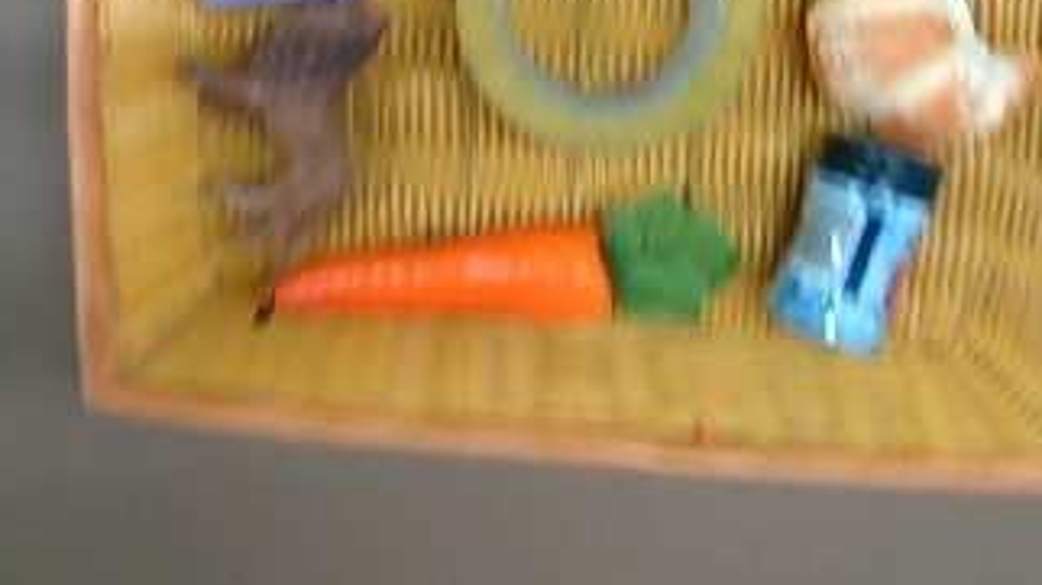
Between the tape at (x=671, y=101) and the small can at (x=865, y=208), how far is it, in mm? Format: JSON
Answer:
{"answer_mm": 84}
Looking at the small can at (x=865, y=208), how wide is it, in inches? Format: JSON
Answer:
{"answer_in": 1.7}
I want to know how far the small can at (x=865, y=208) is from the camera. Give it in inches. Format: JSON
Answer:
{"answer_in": 18.6}
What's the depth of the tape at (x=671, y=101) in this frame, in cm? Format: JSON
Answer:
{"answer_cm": 46.7}
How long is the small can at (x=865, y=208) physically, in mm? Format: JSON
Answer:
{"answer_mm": 79}
